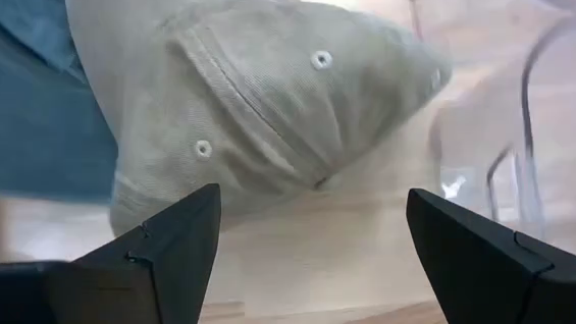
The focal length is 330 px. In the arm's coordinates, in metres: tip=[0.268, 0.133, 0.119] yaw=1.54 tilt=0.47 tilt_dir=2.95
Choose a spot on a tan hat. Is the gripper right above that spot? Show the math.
Tan hat: at (263, 104)
Spot straight below the gripper: (297, 195)
Error right in the image ≈ -0.021 m
Error up in the image ≈ 0.040 m
Image right, in the arm's axes = (cos(yaw), sin(yaw)) = (cos(1.54), sin(1.54)) = (0.031, 1.000)
Image up, in the arm's axes = (-sin(yaw), cos(yaw)) = (-1.000, 0.031)
Move = error right × image right + error up × image up = -0.021 × (0.031, 1.000) + 0.040 × (-1.000, 0.031) = (-0.041, -0.020) m
New position = tip + move = (0.268, 0.133) + (-0.041, -0.020) = (0.227, 0.113) m
Length of the move = √((-0.041)² + (-0.020)²) = 0.046 m
Lined up (within 0.02 m)? 0.046 ≥ 0.02, so no
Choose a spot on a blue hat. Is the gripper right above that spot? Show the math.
Blue hat: at (18, 94)
Spot straight below the gripper: (297, 195)
Error right in the image ≈ -0.189 m
Error up in the image ≈ 0.068 m
Image right, in the arm's axes = (cos(yaw), sin(yaw)) = (cos(1.54), sin(1.54)) = (0.031, 1.000)
Image up, in the arm's axes = (-sin(yaw), cos(yaw)) = (-1.000, 0.031)
Move = error right × image right + error up × image up = -0.189 × (0.031, 1.000) + 0.068 × (-1.000, 0.031) = (-0.074, -0.187) m
New position = tip + move = (0.268, 0.133) + (-0.074, -0.187) = (0.194, -0.054) m
Length of the move = √((-0.074)² + (-0.187)²) = 0.201 m
Lined up (within 0.02 m)? 0.201 ≥ 0.02, so no
